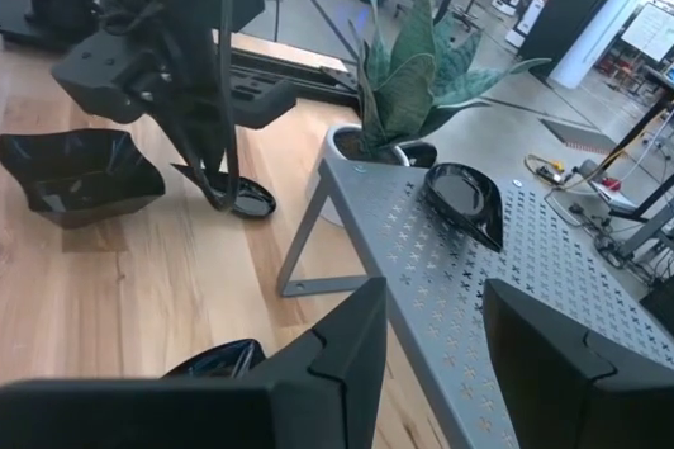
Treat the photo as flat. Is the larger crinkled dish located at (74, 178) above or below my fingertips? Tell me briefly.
The larger crinkled dish located at (74, 178) appears above the fingertips in the photo.
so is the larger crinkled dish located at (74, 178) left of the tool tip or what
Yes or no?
yes
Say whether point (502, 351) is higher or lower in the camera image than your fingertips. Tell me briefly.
Point (502, 351) is lower in the camera image.
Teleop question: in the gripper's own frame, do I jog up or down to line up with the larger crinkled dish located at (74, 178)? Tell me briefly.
It's down in the gripper's frame.
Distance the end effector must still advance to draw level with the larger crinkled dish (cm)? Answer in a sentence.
The approach-axis offset between the TCP and the larger crinkled dish is 22.0cm.
